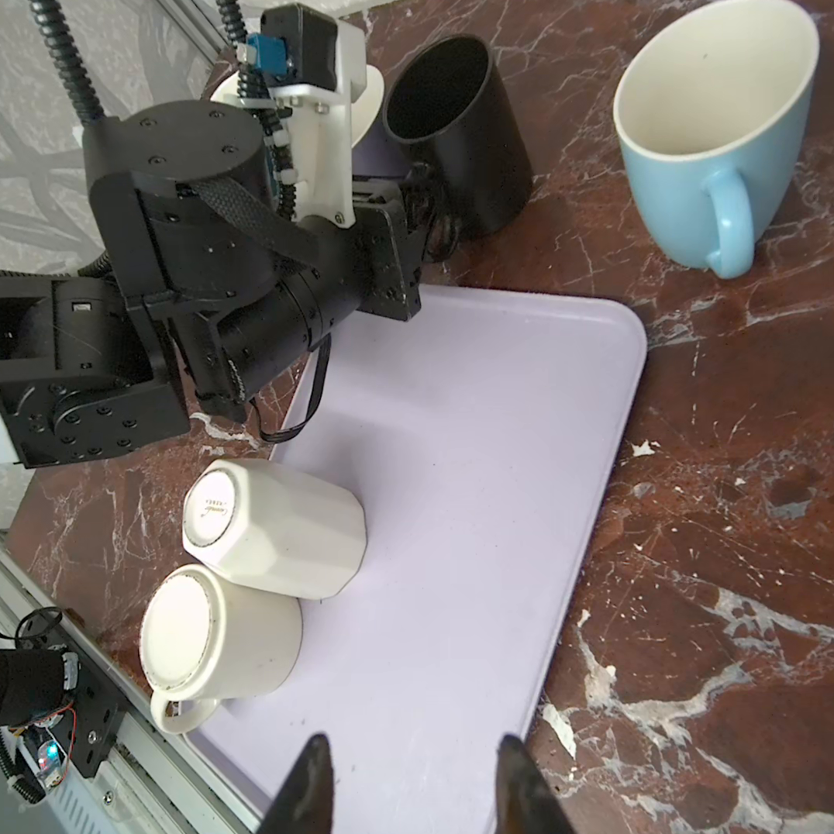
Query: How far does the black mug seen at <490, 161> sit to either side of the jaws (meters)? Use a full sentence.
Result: Lining my fingers up with the black mug seen at <490, 161> takes a sideways move of 0.053m right.
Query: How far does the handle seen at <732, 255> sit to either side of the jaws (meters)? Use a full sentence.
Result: Lining my fingers up with the handle seen at <732, 255> takes a sideways move of 0.147m right.
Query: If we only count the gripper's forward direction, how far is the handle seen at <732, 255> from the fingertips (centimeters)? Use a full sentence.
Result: The remaining forward travel before the fingers are even with the handle seen at <732, 255> is 19.2cm.
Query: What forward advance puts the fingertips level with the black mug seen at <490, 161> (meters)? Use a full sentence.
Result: To be level with the black mug seen at <490, 161>, the gripper must still advance 0.347m.
